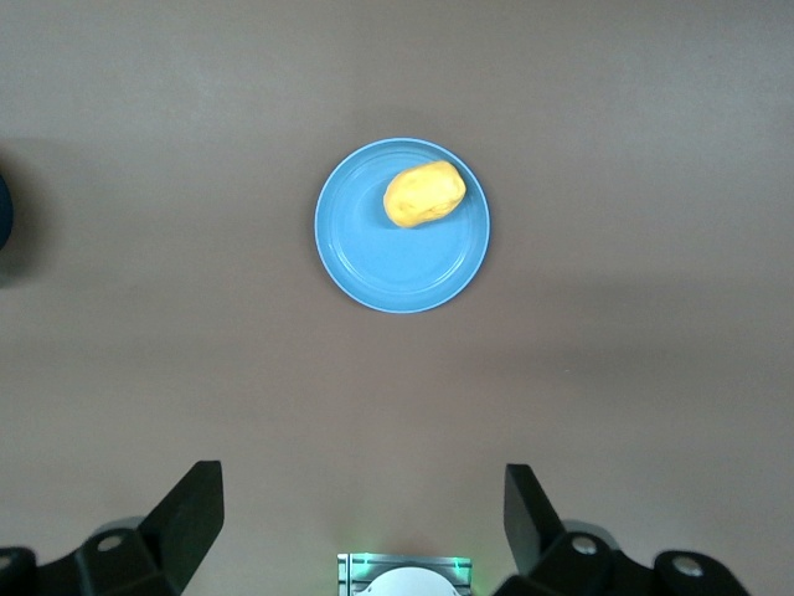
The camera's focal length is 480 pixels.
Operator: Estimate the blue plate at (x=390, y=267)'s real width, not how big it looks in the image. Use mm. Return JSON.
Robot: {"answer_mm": 197}
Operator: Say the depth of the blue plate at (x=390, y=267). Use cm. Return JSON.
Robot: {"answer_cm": 57.0}
